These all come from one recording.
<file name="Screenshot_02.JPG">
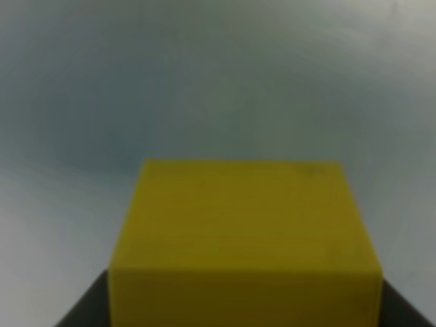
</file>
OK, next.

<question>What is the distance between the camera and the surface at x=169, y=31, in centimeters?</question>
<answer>~16.9 centimeters.</answer>
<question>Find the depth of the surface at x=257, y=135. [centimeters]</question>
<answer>~18.1 centimeters.</answer>
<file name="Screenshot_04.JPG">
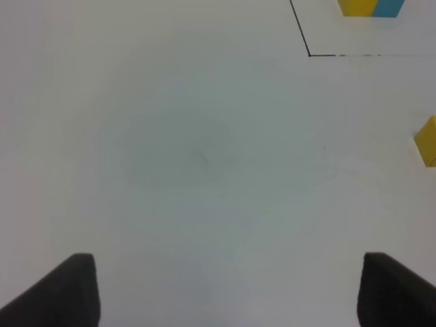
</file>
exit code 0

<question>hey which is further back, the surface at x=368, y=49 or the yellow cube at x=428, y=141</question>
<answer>The surface at x=368, y=49.</answer>
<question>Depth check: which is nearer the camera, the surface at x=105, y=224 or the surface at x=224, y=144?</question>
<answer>The surface at x=105, y=224.</answer>
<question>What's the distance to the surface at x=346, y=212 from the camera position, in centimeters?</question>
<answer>~39.8 centimeters.</answer>
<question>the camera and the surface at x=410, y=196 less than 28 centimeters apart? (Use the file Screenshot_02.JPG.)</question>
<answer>Yes.</answer>
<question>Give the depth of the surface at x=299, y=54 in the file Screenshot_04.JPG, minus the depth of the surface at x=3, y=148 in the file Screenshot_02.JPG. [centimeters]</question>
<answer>32.9 centimeters.</answer>
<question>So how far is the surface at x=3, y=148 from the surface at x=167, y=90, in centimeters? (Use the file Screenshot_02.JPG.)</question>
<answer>~5.6 centimeters.</answer>
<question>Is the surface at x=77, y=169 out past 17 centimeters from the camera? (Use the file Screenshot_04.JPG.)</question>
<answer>Yes.</answer>
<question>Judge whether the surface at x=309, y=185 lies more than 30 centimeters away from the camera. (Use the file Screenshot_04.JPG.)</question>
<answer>Yes.</answer>
